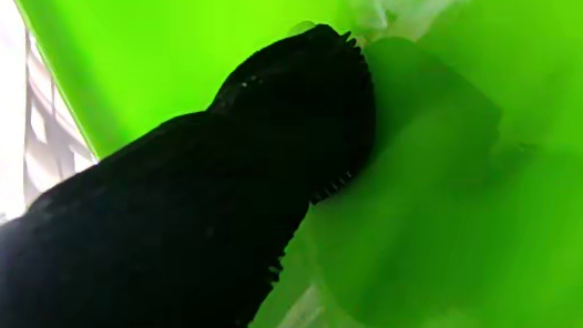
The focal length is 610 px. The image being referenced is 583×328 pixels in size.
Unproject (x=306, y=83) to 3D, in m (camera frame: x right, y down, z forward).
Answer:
(0.003, -0.013, 0.095)

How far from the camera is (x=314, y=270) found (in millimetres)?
111

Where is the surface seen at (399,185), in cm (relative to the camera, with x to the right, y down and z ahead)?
(1.9, 0.4, 10.3)

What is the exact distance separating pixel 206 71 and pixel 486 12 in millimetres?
71

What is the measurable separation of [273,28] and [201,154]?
0.213 feet

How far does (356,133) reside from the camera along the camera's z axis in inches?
3.97

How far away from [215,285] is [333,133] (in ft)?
0.112

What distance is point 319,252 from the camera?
0.364ft

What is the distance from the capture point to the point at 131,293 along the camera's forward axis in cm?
6.5

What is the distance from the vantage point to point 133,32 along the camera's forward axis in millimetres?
142

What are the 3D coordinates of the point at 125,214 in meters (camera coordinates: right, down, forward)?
(-0.018, 0.005, 0.069)

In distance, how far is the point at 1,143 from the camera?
3.242ft

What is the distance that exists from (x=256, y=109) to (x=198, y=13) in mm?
64

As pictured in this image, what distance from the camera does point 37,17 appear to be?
141mm

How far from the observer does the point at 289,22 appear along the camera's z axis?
13.1cm

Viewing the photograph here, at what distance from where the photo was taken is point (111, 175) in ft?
0.240

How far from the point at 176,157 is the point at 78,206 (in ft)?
0.040
